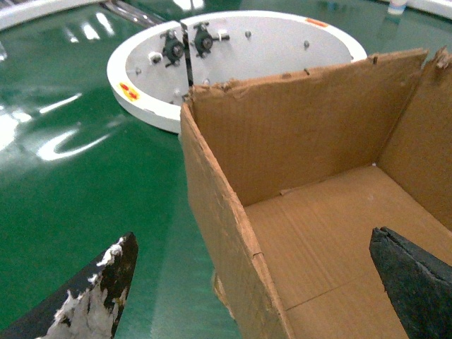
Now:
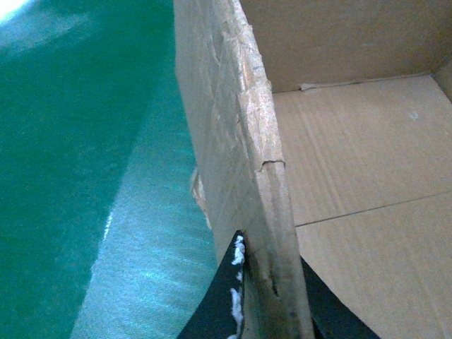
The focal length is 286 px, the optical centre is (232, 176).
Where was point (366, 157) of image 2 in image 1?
[344, 234]
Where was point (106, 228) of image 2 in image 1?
[154, 328]
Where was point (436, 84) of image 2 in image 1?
[383, 168]
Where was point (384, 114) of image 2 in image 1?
[350, 198]
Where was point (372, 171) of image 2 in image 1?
[351, 244]
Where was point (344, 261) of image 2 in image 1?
[346, 323]
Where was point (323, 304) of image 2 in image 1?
on the gripper
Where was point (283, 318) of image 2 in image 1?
on the gripper
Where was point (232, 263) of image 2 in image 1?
on the gripper
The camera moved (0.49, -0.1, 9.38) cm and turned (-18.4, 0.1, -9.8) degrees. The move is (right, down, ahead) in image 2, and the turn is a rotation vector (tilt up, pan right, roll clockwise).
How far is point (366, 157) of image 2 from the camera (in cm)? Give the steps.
Same point in image 1: (344, 234)
Lens distortion: small
With the camera's turn undone = (344, 234) rotated by (18.4, -0.1, 9.8) degrees = (337, 159)
Shift in x = 337 − 366 = -29 px
Pixels from centre = 337 − 232 = 105 px
Depth = (focal length × move right − pixels from centre × move ahead) ÷ shift = (286 × 0.49 − 105 × 9.38) ÷ (-29) = (140.14 − 984.9) ÷ (-29) = -844.76 ÷ (-29) = 29.1 cm
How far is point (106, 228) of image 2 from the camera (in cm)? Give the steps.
Same point in image 1: (154, 328)
Lens distortion: small
With the camera's turn undone = (154, 328) rotated by (18.4, -0.1, 9.8) degrees = (146, 211)
Shift in x = 146 − 106 = 40 px
Pixels from centre = 146 − 232 = -86 px
Depth = (focal length × move right − pixels from centre × move ahead) ÷ shift = (286 × 0.49 − (-86) × 9.38) ÷ 40 = (140.14 − (-806.68)) ÷ 40 = 946.82 ÷ 40 = 23.7 cm
